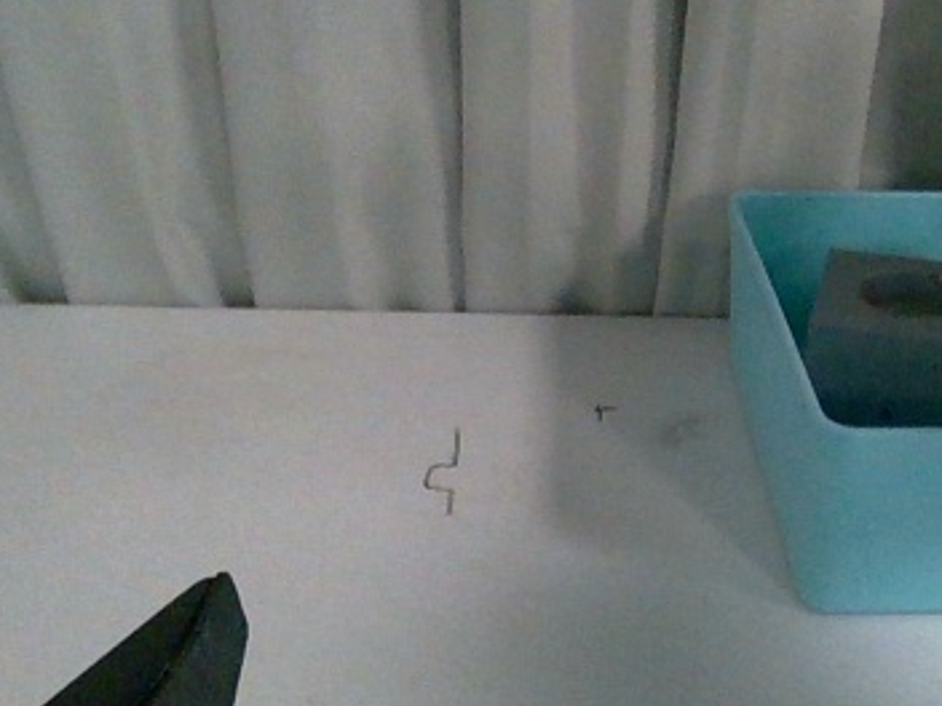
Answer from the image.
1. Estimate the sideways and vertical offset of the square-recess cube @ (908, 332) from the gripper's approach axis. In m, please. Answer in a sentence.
You'd move 0.155 metres to the right and 0.167 metres down.
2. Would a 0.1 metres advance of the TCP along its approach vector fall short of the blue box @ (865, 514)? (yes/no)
Yes.
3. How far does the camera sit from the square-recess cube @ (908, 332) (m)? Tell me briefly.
About 0.498 metres from the camera.
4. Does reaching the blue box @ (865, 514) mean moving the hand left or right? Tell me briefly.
Going by the photo, right.
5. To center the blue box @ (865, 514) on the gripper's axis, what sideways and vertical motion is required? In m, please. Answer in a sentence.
The in-plane displacement from the gripper axis to the blue box @ (865, 514) amounts to 0.113 metres to the right and 0.194 metres down.
